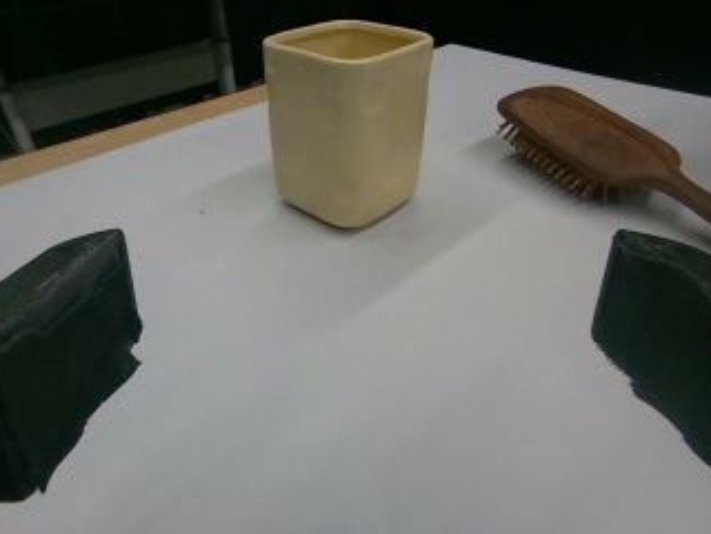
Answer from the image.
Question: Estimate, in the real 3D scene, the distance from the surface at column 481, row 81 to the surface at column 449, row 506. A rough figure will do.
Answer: 506 millimetres

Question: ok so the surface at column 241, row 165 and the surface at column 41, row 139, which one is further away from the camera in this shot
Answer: The surface at column 41, row 139

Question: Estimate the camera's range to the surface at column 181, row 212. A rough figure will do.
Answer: 339 millimetres

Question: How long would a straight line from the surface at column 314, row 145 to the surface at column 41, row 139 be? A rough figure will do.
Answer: 1639 millimetres

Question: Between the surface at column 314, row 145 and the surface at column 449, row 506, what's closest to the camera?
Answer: The surface at column 449, row 506

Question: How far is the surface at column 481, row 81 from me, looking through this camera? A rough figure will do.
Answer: 569 millimetres

